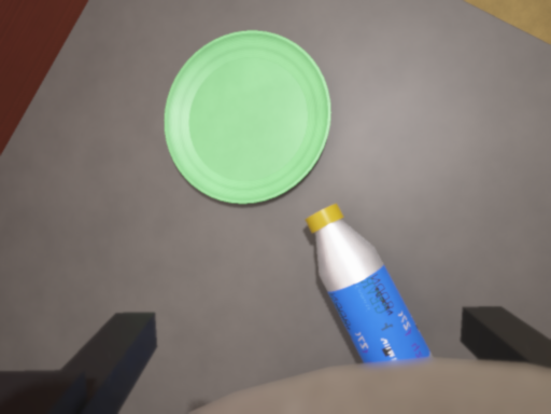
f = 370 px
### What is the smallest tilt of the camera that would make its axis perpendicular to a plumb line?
78 degrees.

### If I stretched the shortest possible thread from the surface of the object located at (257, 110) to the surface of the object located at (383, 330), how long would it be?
32 millimetres.

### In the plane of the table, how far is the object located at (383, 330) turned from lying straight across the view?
63 degrees.

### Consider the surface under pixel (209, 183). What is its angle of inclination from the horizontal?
25 degrees.

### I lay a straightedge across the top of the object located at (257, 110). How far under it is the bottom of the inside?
9 millimetres.

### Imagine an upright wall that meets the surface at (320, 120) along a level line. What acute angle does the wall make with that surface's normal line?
25 degrees.

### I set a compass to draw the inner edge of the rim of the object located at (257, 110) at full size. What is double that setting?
155 millimetres.

